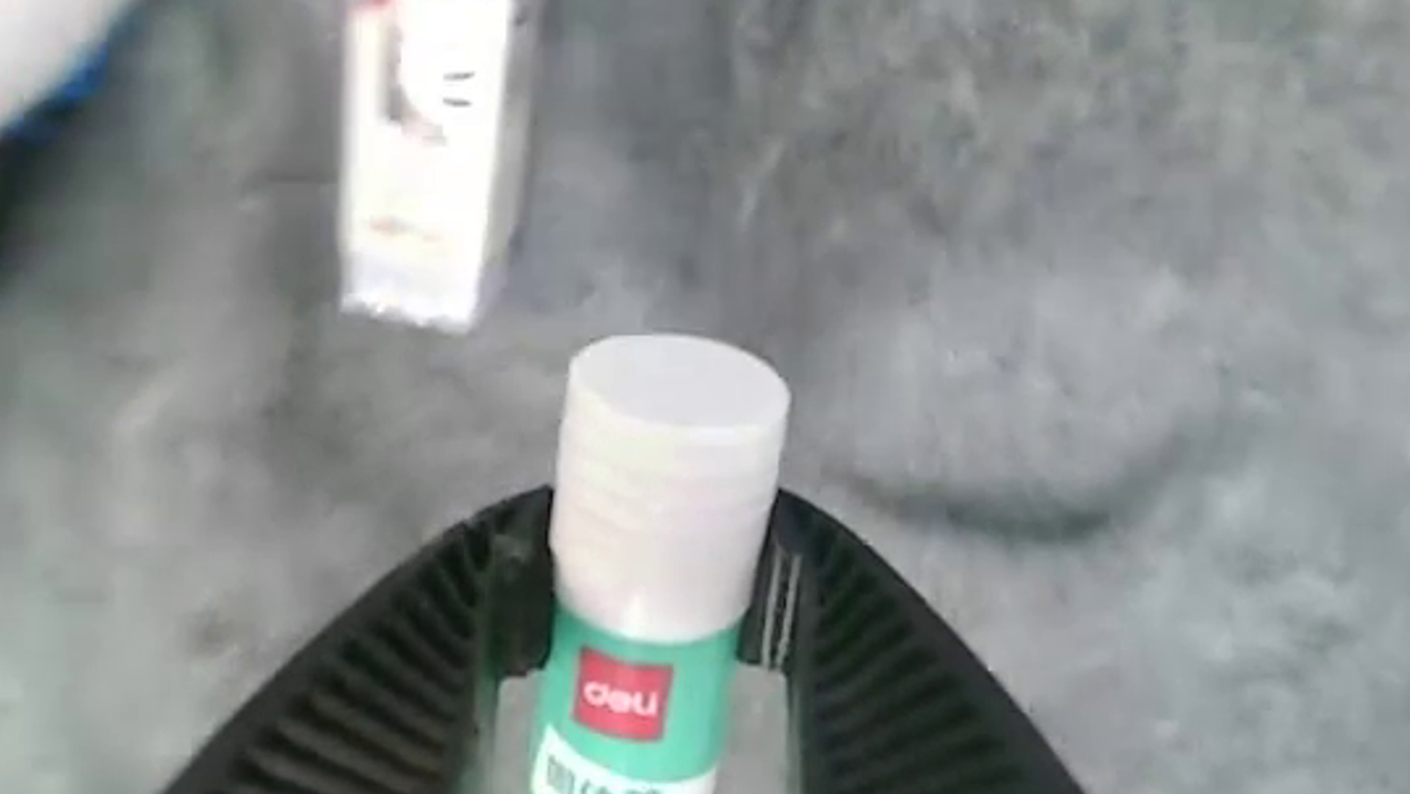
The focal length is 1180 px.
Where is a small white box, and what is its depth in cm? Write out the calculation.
Location: (446, 6)
Edges: (344, 28), (532, 38)
Apparent size = √((532 − 344)² + (38 − 28)²) = 188 px
Actual size ≈ 2.0 cm
Depth = focal length × actual size ÷ apparent size = 1180 × 2.0 ÷ 188 = 12.6 cm
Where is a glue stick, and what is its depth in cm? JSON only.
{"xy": [648, 732], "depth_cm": 11.9}
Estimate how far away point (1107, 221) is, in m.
0.145
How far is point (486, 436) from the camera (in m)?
0.160
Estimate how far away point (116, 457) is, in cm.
16.3
